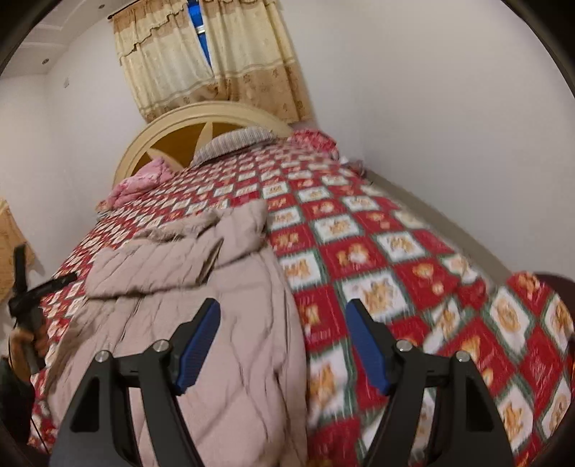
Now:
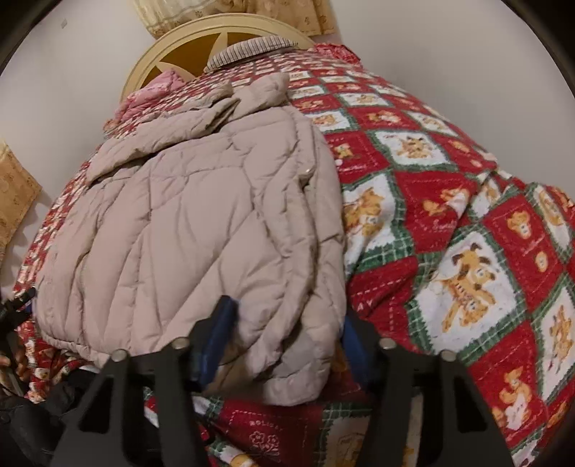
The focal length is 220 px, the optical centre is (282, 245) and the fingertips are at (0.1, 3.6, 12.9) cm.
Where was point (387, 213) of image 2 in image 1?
[340, 384]
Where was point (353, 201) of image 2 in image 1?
[316, 373]
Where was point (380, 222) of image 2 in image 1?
[335, 391]
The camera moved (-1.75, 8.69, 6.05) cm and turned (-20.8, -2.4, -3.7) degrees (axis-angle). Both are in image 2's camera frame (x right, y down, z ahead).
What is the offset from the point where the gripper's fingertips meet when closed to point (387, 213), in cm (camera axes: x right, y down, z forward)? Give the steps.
Match in image 1: (340, 384)
Lens distortion: too large to triangulate
Depth by eye ≈ 14.2 cm
Right of the camera ≈ 7.4 cm
Down from the camera ≈ -2.3 cm
Offset = (right, down, depth) - fingertips = (7.4, -2.3, 14.2) - (0.1, 3.6, 12.9) = (7.3, -5.9, 1.3) cm
Between the fingers? no
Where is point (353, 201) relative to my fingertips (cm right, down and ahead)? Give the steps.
Match in image 1: (316, 373)
Lens distortion: too large to triangulate
Depth by eye ≈ 15.5 cm
Right of the camera ≈ 5.3 cm
Down from the camera ≈ -3.3 cm
Offset = (right, down, depth) - fingertips = (5.3, -3.3, 15.5) - (0.1, 3.6, 12.9) = (5.2, -6.9, 2.6) cm
Between the fingers? no
